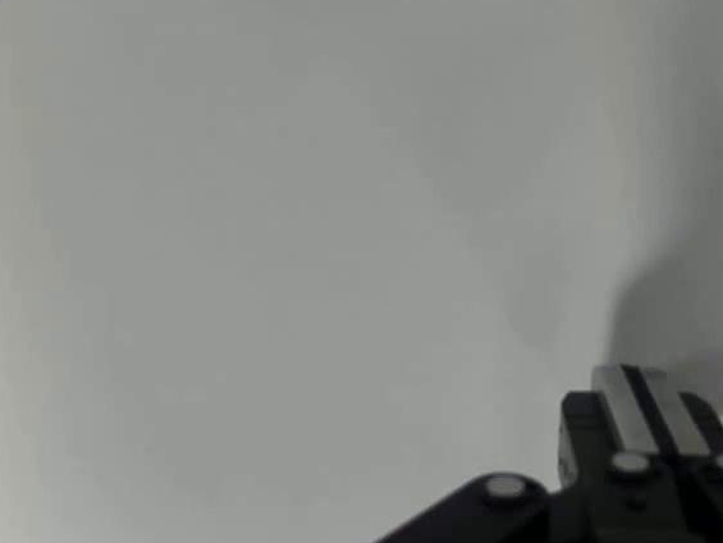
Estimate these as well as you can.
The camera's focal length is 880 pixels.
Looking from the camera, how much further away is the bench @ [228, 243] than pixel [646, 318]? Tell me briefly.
Depth difference is 3.6 centimeters.
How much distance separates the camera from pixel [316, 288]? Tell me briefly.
Close to 19.0 centimeters.
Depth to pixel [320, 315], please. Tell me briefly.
About 19.0 centimeters.
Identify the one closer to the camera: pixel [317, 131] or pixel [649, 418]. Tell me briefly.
pixel [649, 418]
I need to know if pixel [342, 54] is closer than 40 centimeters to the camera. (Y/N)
Y
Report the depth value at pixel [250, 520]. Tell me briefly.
Approximately 19.9 centimeters.
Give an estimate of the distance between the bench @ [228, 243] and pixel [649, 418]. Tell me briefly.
It comes to 10.1 centimeters.
